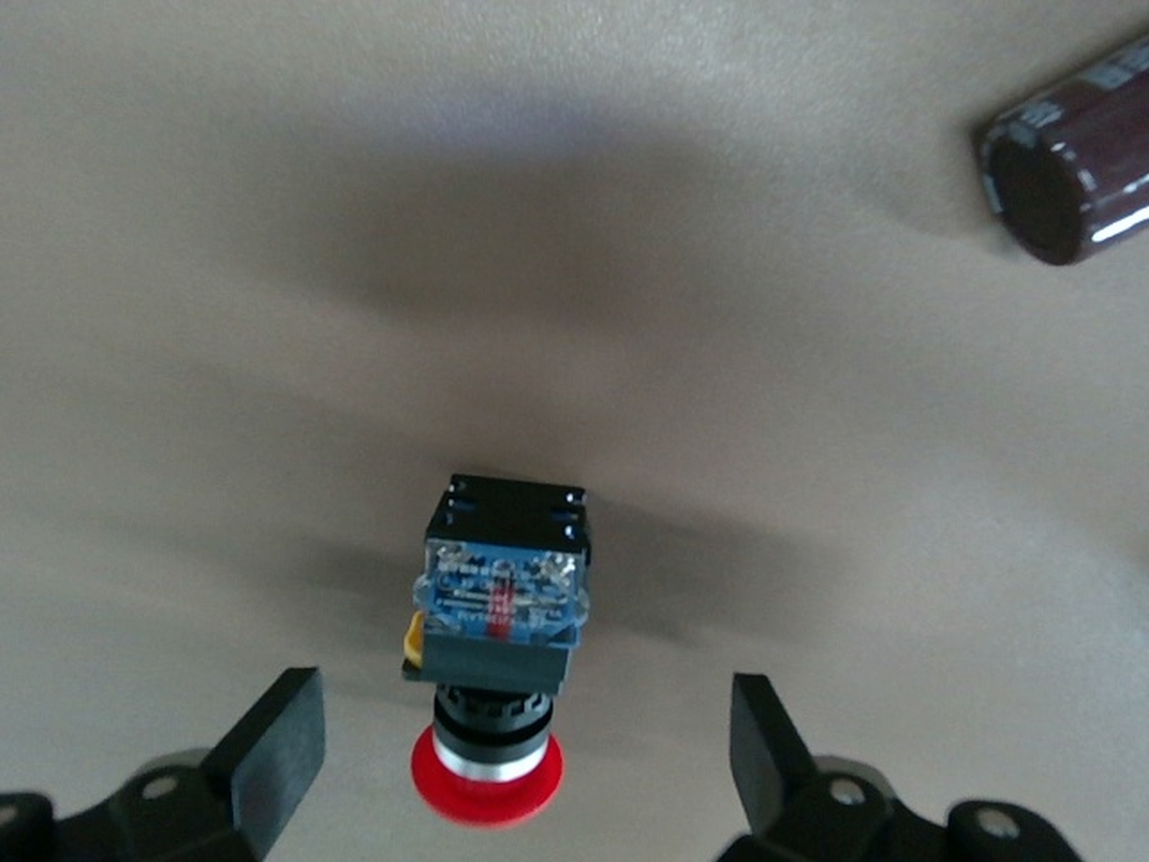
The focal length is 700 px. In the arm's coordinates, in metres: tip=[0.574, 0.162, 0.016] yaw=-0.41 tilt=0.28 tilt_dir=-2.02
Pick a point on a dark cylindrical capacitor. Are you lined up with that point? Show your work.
Dark cylindrical capacitor: pixel (1063, 160)
Where the gripper would land: (533, 686)
Offset right in the picture ≈ 0.092 m
Offset up in the picture ≈ 0.115 m
Picture right, in the arm's axes = (cos(yaw), sin(yaw)) = (cos(-0.41), sin(-0.41)) = (0.917, -0.399)
Picture up, in the arm's axes = (-sin(yaw), cos(yaw)) = (0.399, 0.917)
Move = offset right · picture right + offset up · picture up = 0.092 · (0.917, -0.399) + 0.115 · (0.399, 0.917) = (0.130, 0.069) m
Goal = tip + move = (0.574, 0.162) + (0.130, 0.069) = (0.704, 0.231) m
Distance to move = √(0.130² + 0.069²) = 0.147 m
Lined up (within 0.02 m)? 0.147 ≥ 0.02, so no
